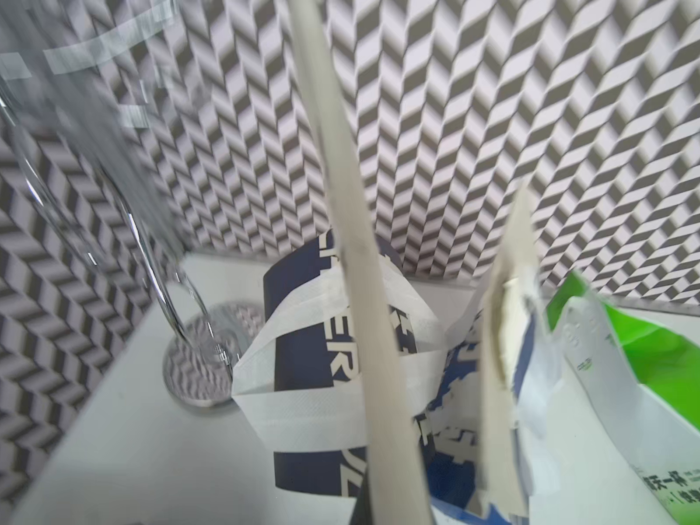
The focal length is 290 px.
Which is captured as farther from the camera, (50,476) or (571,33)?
(50,476)

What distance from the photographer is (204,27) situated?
336 mm

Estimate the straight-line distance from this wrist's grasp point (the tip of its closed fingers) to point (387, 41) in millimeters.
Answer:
334

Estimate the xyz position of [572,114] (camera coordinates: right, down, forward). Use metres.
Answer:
(0.236, -0.146, 0.300)

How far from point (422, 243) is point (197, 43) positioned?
0.36 metres

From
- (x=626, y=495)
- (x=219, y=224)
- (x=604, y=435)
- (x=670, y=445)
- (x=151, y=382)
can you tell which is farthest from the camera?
(x=219, y=224)

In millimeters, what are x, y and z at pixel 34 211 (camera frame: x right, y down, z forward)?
(-334, -49, 353)

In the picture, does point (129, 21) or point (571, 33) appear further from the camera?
point (129, 21)

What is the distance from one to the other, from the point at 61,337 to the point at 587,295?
0.64m

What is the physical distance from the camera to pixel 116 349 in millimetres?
448

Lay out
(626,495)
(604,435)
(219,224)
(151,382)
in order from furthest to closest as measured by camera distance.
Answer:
(219,224), (151,382), (604,435), (626,495)

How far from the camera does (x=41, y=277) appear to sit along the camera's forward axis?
0.36 metres

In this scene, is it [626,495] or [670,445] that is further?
[626,495]

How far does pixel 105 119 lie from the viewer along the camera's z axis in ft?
1.32

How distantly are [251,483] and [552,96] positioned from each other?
50.5 centimetres

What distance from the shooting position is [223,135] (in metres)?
0.42

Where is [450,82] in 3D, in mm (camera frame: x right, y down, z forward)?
(107, -174, 308)

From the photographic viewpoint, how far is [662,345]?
0.30 m

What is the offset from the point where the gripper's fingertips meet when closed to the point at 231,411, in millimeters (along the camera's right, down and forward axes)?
(-158, 124, 288)

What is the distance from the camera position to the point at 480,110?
1.047ft

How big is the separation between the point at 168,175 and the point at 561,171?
0.54 metres

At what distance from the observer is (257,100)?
14.72 inches

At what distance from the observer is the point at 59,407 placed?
38.3cm

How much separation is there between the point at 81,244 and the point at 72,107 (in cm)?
14.4

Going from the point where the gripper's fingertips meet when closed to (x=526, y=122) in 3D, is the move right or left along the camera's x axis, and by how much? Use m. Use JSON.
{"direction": "right", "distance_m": 0.186}

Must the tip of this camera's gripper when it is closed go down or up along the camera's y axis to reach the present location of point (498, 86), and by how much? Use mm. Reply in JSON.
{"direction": "up", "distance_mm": 225}

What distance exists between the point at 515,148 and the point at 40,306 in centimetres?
56.9
